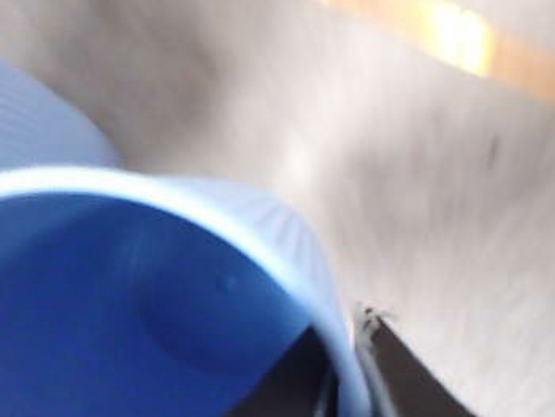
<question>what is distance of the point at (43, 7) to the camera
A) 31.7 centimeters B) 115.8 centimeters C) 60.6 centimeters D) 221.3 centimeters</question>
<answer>A</answer>
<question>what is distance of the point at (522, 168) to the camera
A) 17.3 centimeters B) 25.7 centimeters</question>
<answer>B</answer>
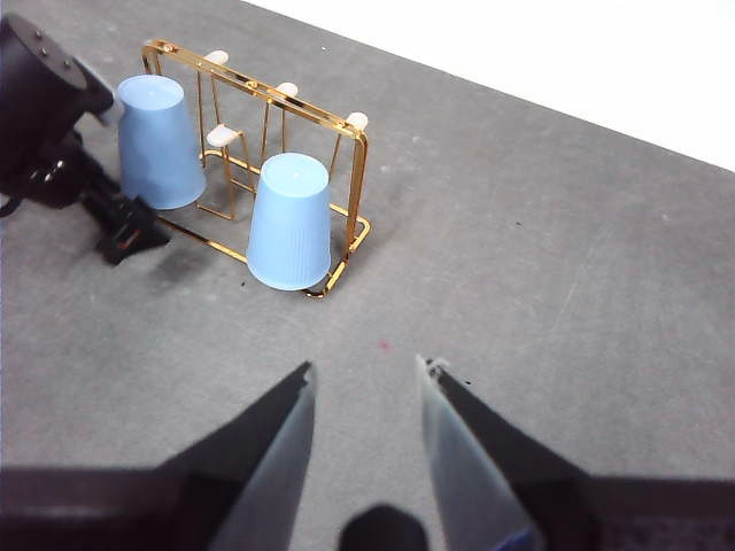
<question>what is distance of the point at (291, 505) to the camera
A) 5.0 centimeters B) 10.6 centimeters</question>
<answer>B</answer>
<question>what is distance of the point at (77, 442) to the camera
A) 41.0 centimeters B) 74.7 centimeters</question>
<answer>A</answer>
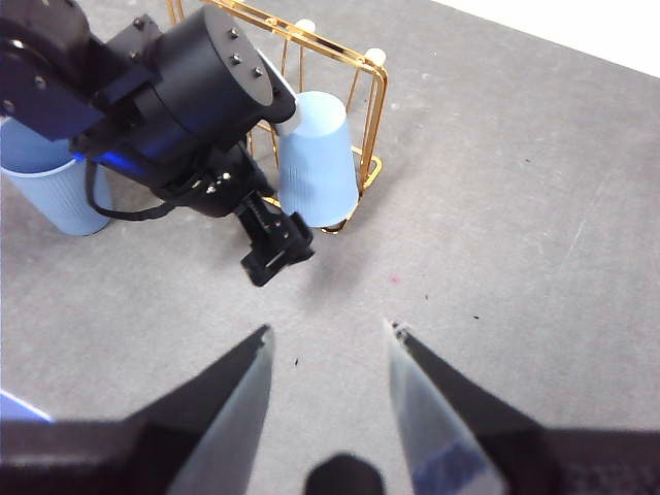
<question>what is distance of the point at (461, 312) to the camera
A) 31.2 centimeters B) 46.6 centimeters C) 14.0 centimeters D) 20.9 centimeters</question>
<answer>B</answer>
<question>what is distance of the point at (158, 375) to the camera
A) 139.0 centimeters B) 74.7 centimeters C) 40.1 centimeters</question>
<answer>C</answer>
